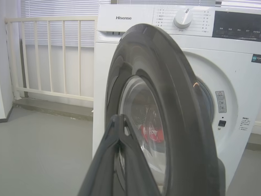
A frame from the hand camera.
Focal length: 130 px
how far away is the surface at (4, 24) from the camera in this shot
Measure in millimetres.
1420 mm.
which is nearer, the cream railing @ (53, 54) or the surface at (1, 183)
The surface at (1, 183).
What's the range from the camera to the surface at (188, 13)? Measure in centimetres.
43.4 cm.
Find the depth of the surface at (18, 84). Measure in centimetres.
175.5 cm.
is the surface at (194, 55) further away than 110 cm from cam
Nope.
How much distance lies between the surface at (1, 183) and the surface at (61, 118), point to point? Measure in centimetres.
99.8 cm.
